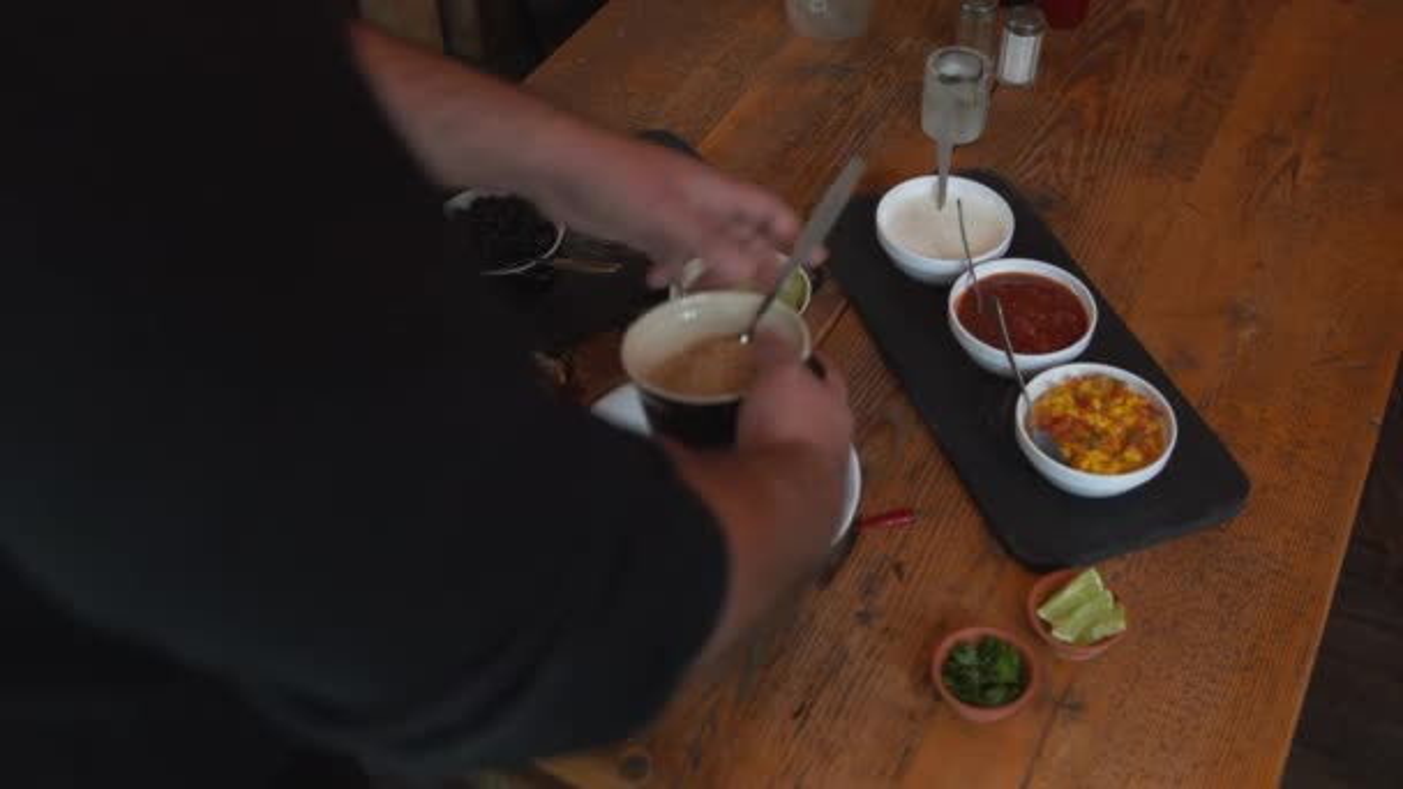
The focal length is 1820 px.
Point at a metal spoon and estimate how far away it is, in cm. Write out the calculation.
Location: (1030, 402)
Edges: (993, 296), (1062, 464)
Apparent span = √((1062 − 993)² + (464 − 296)²) = 182 px
Real span ≈ 12.9 cm
Depth = focal length × real span ÷ apparent span = 1820 × 12.9 ÷ 182 = 129.0 cm
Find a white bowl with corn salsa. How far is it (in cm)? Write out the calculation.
Location: (1097, 430)
Edges: (1016, 409), (1173, 448)
Apparent span = √((1173 − 1016)² + (448 − 409)²) = 162 px
Real span ≈ 11.5 cm
Depth = focal length × real span ÷ apparent span = 1820 × 11.5 ÷ 162 = 129.2 cm
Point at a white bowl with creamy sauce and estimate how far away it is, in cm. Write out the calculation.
Location: (940, 229)
Edges: (878, 231), (1011, 224)
Apparent span = √((1011 − 878)² + (231 − 224)²) = 133 px
Real span ≈ 10.8 cm
Depth = focal length × real span ÷ apparent span = 1820 × 10.8 ÷ 133 = 147.8 cm
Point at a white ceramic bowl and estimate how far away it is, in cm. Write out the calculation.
Location: (1081, 476)
Edges: (1014, 416), (1173, 453)
Apparent span = √((1173 − 1014)² + (453 − 416)²) = 163 px
Real span ≈ 11.3 cm
Depth = focal length × real span ÷ apparent span = 1820 × 11.3 ÷ 163 = 126.2 cm
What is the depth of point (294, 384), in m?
0.87
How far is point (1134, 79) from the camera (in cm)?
166.8
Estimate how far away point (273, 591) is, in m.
0.88
